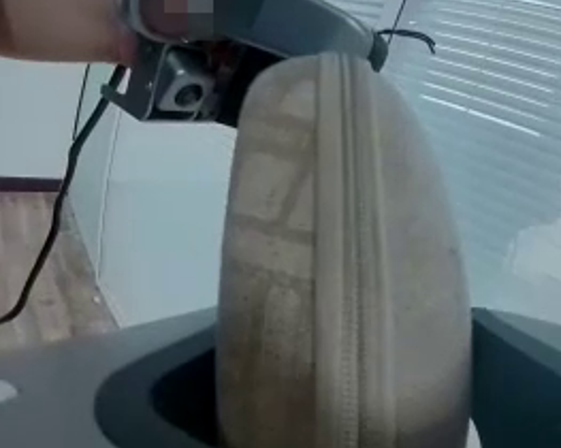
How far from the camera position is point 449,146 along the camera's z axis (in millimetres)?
425

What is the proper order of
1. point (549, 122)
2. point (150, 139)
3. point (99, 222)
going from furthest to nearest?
point (99, 222)
point (150, 139)
point (549, 122)

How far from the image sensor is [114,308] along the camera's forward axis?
4.948ft

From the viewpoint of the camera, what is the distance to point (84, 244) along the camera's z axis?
1.809 m

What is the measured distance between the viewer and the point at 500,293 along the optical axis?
39.8 cm

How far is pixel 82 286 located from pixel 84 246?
0.805ft

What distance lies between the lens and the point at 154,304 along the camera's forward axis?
1170 millimetres

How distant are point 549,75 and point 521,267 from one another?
0.910ft

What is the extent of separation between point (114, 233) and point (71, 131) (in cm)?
116.0

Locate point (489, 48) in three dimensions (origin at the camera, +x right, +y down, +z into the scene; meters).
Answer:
(0.298, -0.252, 0.355)

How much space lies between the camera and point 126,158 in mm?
1289

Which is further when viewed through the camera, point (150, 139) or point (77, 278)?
point (77, 278)

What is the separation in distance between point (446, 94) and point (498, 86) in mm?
80

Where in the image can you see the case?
(335, 318)

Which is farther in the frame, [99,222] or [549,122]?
[99,222]

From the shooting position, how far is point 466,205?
41.9 cm

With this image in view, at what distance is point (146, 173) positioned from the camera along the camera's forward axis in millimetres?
1152

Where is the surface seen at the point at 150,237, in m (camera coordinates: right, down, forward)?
(-0.447, 0.055, 1.140)
